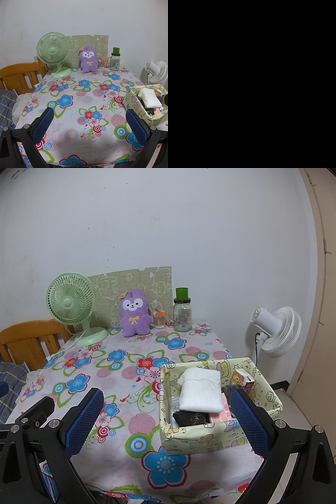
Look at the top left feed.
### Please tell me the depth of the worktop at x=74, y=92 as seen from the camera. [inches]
Approx. 18.0 in

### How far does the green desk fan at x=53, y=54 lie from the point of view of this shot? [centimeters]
Approx. 47.5 cm

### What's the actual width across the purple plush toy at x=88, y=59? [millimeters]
Approx. 137 mm

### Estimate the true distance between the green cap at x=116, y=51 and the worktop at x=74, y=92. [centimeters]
Approx. 43.9 cm

